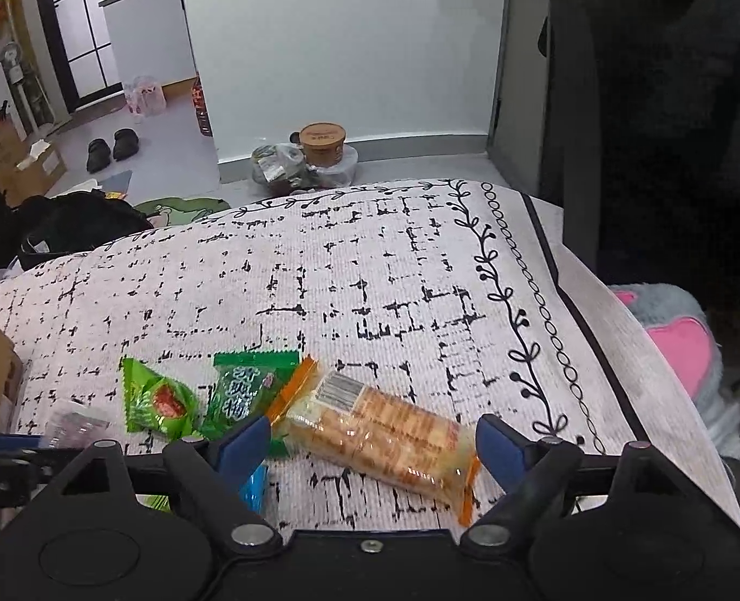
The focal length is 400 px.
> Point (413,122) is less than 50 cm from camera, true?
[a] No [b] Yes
[a]
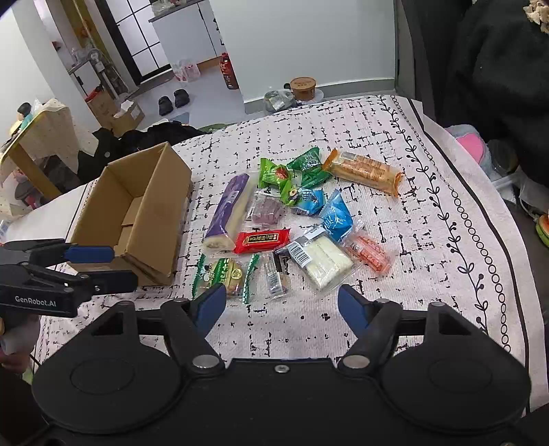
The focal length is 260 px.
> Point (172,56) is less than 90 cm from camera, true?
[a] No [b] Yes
[a]
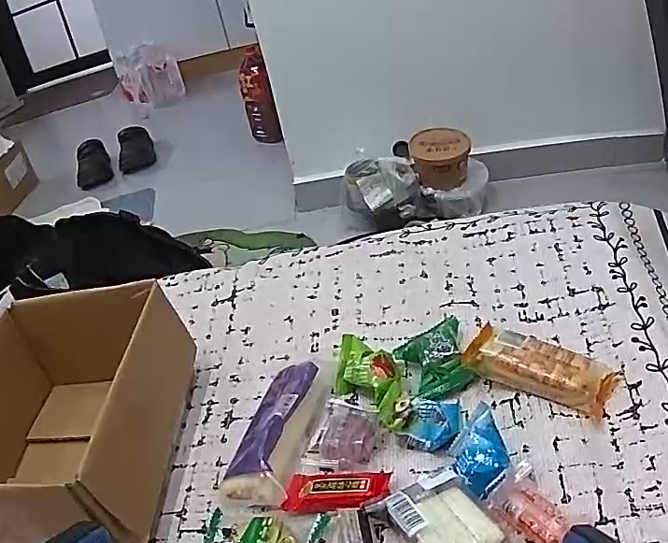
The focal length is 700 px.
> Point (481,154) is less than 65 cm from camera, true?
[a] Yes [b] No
[b]
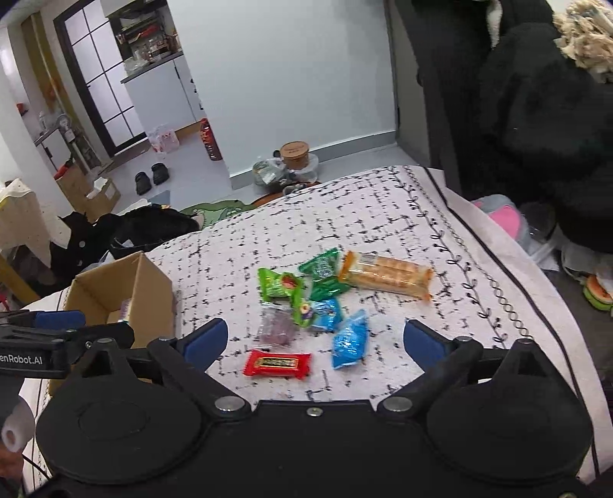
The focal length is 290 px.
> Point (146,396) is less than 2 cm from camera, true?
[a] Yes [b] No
[b]
